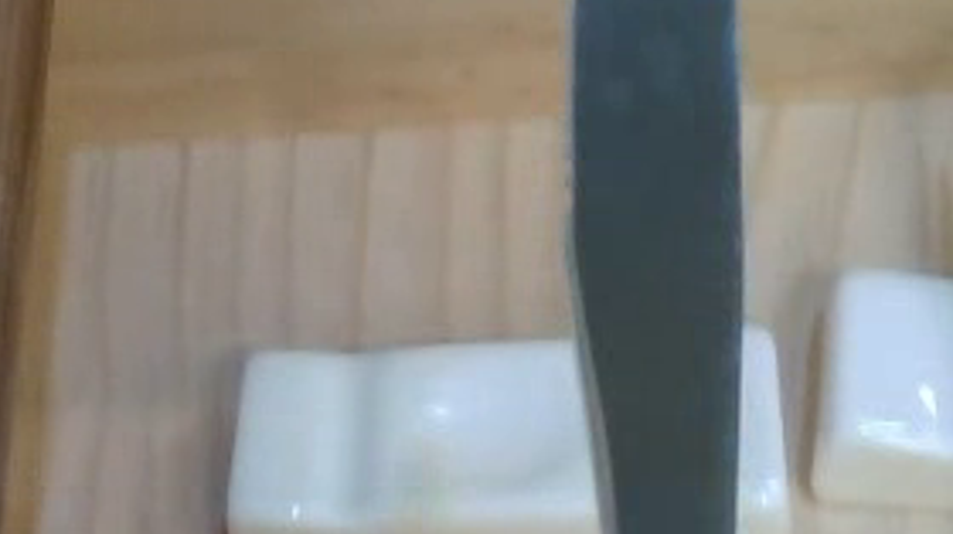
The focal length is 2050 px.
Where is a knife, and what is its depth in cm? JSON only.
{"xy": [658, 151], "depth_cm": 16.3}
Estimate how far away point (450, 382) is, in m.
0.397
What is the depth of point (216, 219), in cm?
44.4
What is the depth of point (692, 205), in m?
0.164
